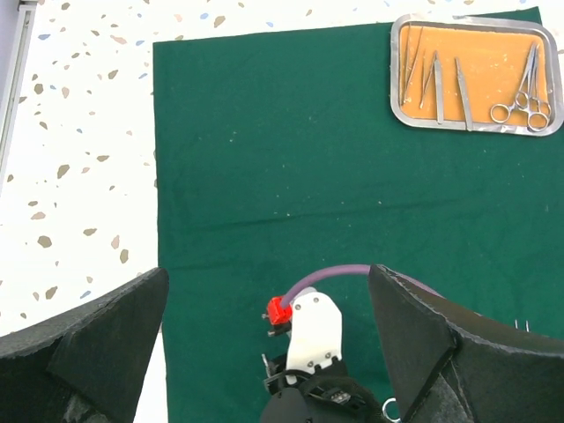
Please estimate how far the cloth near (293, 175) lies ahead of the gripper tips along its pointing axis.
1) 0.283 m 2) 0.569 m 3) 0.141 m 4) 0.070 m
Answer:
1
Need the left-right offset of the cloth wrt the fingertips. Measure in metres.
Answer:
Right: 0.018 m.
